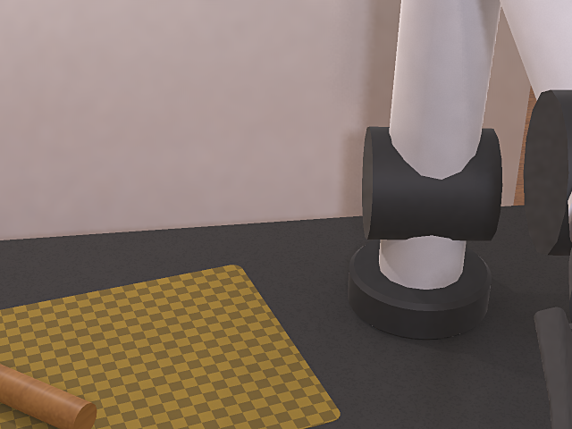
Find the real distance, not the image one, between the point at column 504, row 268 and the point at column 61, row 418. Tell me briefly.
My estimate is 42.3 centimeters.

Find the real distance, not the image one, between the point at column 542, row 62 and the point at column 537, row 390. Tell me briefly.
My estimate is 30.1 centimeters.

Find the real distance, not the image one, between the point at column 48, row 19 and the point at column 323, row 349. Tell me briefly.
My estimate is 47.6 centimeters.

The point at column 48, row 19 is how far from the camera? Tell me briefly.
Close to 103.3 centimeters.

